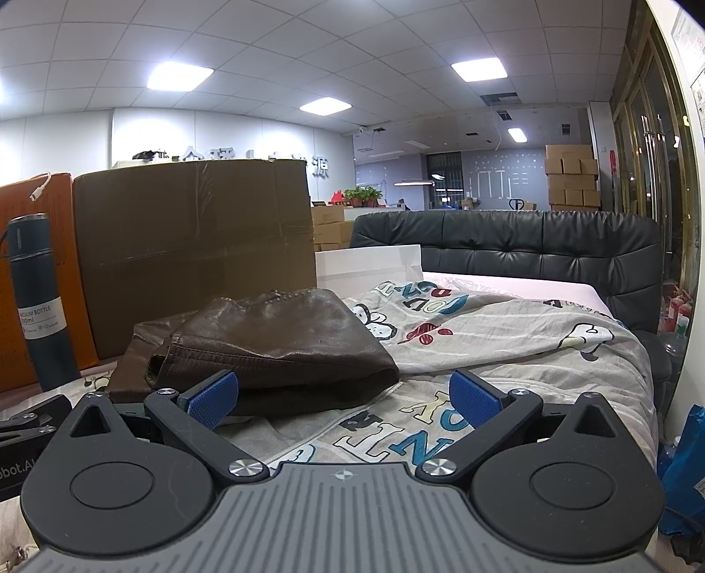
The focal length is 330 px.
What's the length of the vector from point x=554, y=270 to the bed at pixel x=506, y=326 in meters? Format: JSON
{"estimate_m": 1.15}
Say whether point x=207, y=107 is located less than 1.6m from the camera that shot this. Format: JSON
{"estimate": false}
i need the depth for the bed at pixel x=506, y=326
(Unit: meters) Format: JSON
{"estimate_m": 0.33}
